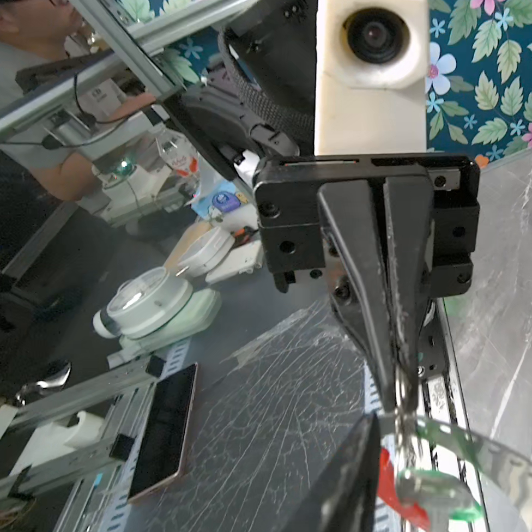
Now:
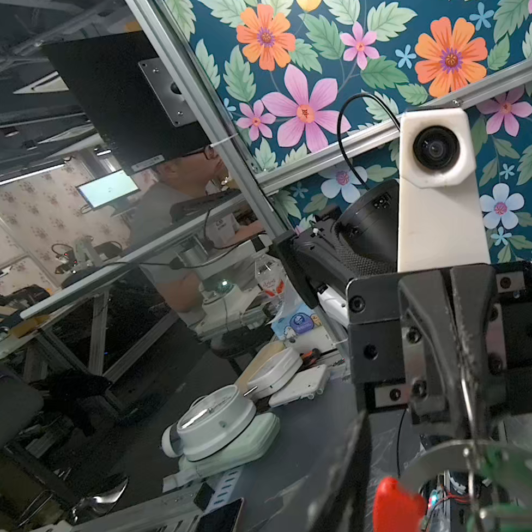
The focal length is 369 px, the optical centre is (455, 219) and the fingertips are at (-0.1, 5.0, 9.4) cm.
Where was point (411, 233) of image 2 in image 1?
[334, 117]
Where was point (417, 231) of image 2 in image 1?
[341, 117]
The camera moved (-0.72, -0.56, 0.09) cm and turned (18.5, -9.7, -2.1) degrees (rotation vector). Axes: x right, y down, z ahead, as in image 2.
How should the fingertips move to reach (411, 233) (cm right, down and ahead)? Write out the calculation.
Match in image 1: (334, 117)
Lens distortion: small, but non-square pixels can throw off triangulation
Depth by eye ≈ 18.5 cm
Right of the camera = (x - centre x) × depth / focal length = (411 - 455) × 18.5 / 369 = -2.2 cm
Down from the camera = (y - centre y) × depth / focal length = (233 - 219) × 18.5 / 369 = 0.7 cm
From the fingertips = (right, down, depth) - fingertips = (-2.2, 0.7, 18.5) - (-0.1, 5.0, 9.4) = (-2.1, -4.3, 9.1) cm
Between the fingers? no
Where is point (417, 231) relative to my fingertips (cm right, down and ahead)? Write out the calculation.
Match in image 1: (341, 117)
Lens distortion: small, but non-square pixels can throw off triangulation
Depth by eye ≈ 18.5 cm
Right of the camera = (x - centre x) × depth / focal length = (417 - 455) × 18.5 / 369 = -1.9 cm
Down from the camera = (y - centre y) × depth / focal length = (231 - 219) × 18.5 / 369 = 0.6 cm
From the fingertips = (right, down, depth) - fingertips = (-1.9, 0.6, 18.5) - (-0.1, 5.0, 9.4) = (-1.8, -4.4, 9.1) cm
Between the fingers? no
